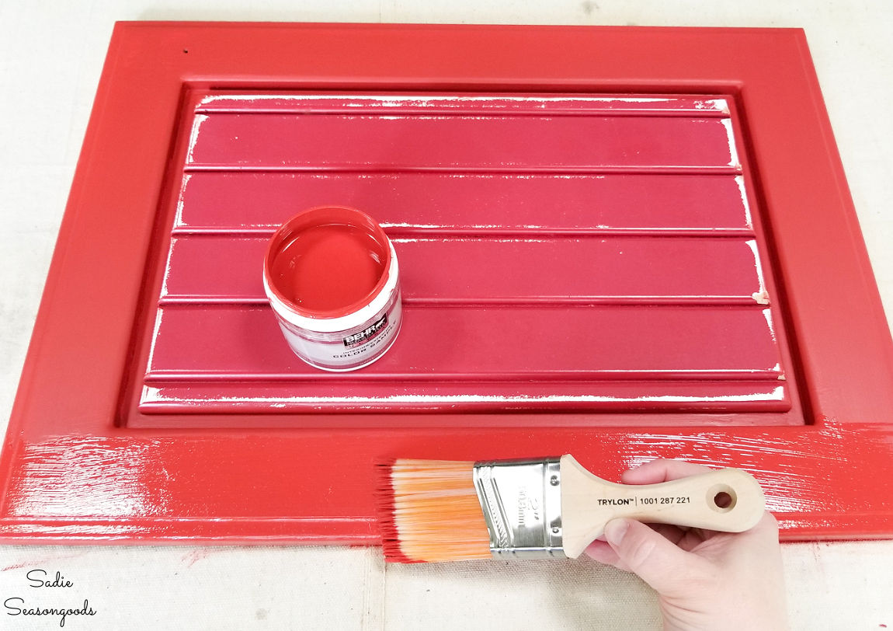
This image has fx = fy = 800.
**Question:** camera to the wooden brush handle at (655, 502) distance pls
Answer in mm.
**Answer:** approximately 379 mm

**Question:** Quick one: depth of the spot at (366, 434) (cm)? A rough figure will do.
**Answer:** approximately 46 cm

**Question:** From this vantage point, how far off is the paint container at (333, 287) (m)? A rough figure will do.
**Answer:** approximately 0.44 m

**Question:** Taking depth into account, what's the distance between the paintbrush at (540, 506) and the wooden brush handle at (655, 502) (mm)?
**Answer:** approximately 55 mm

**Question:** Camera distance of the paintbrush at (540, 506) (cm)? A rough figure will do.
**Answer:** approximately 39 cm

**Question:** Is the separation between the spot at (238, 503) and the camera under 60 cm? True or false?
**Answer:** true

